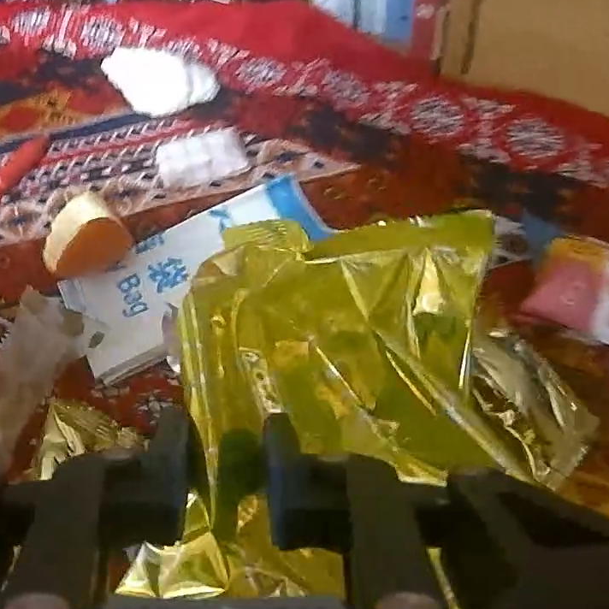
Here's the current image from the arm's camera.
### If the lens is focused on the pink packet @ (579, 290), should I tell the photographer to turn the focus farther or nearer to sharpen the white tissue?
a) farther b) nearer
a)

### After a quarter turn clockwise, is the pink packet @ (579, 290) below or above the white tissue?
a) below b) above
a)

### If the white tissue gets picked up only if it is not farther from the camera than the pink packet @ (579, 290), does the white tissue get picked up?
a) yes b) no
b)

### Measuring each object's horizontal distance from the right edge of the image, which is closer, the white tissue or the pink packet @ (579, 290)?
a) the pink packet b) the white tissue
a)

### Tapping the white-and-blue bag @ (162, 276) on its right edge sends it which way, toward the centre or away from the centre of the image?
a) away from the centre b) toward the centre
a)

### If someone blew on the white-and-blue bag @ (162, 276) from the side facing away from the middle of the photo, which way would it drift in the image, right or left?
a) right b) left
a)

